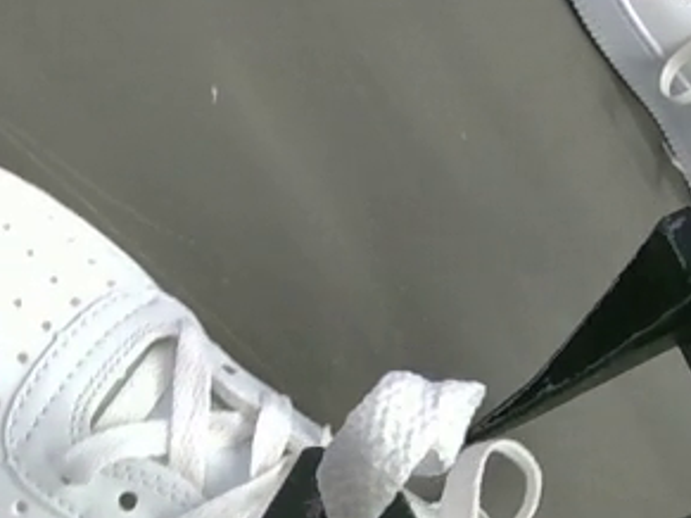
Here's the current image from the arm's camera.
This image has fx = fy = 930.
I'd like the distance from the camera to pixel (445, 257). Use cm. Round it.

approximately 40 cm

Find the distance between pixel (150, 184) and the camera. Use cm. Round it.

approximately 31 cm

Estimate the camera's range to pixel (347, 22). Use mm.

approximately 406 mm

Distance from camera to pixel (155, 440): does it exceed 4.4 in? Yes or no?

yes

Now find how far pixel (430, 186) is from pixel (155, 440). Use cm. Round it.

approximately 24 cm

